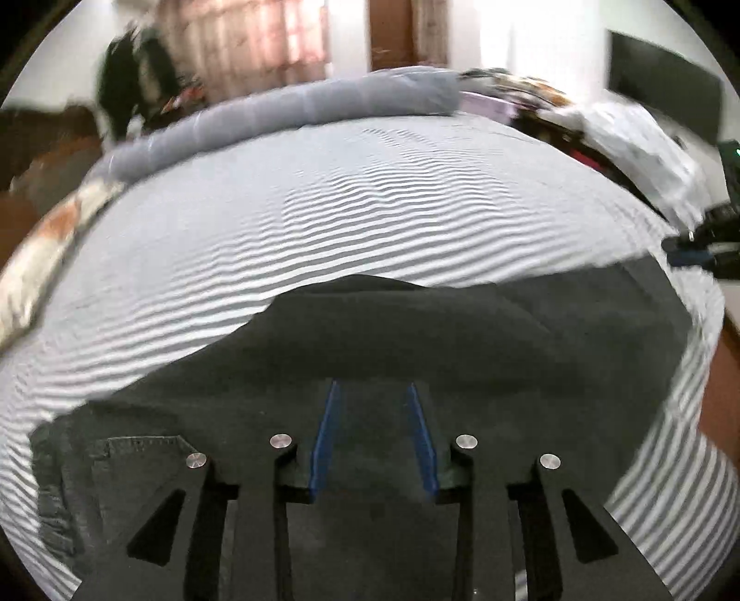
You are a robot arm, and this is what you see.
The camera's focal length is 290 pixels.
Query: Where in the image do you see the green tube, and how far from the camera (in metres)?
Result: No green tube in view, so I can't say.
Query: How far from the camera would you say the striped bed at (351, 198) is? Use a full sentence.
Result: By my estimate, the striped bed at (351, 198) is 0.389 metres from the camera.
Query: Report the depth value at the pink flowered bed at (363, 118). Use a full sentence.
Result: I can't see the pink flowered bed here.
